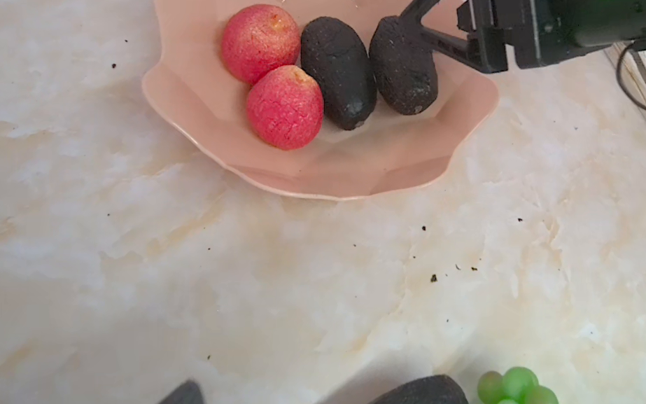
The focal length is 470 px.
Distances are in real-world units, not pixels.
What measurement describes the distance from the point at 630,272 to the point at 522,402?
180mm

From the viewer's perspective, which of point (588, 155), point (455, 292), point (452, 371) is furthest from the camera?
point (588, 155)

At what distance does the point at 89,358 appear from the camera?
30.8cm

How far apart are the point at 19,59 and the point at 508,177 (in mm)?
379

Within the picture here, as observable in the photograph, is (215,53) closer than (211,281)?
No

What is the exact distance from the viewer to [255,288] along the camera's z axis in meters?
0.33

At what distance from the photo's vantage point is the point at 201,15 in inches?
14.49

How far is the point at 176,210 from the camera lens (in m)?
0.35

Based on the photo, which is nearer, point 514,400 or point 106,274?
point 514,400

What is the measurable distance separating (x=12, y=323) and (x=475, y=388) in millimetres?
269

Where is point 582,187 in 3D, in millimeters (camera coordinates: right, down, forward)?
(233, -10, 386)

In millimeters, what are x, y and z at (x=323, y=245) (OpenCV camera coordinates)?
(4, 27, 346)

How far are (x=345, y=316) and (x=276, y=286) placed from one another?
49mm

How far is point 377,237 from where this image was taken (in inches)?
13.81

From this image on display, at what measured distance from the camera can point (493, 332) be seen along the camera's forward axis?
1.069ft

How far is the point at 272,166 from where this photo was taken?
33.5cm

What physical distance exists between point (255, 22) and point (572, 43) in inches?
8.84

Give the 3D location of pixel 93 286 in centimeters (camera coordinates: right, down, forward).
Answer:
(-12.8, 4.3, 32.6)

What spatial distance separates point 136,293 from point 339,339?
0.404 feet

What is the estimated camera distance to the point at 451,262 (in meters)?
0.35

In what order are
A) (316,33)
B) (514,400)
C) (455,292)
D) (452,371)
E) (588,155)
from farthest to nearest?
(588,155), (316,33), (455,292), (452,371), (514,400)

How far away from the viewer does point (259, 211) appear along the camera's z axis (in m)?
0.35
